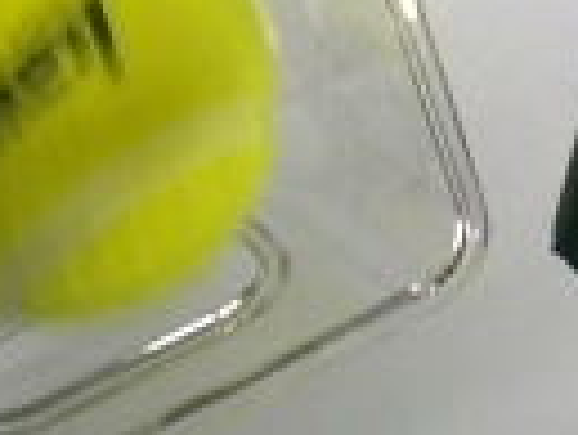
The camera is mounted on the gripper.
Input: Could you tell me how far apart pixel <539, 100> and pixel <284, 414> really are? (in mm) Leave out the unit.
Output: 87
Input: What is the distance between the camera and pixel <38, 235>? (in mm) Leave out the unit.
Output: 124
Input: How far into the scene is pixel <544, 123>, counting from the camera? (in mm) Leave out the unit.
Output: 226
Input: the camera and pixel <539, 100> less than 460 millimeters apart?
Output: Yes.
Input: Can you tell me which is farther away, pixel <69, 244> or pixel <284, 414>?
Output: pixel <284, 414>
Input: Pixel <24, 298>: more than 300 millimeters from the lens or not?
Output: No.
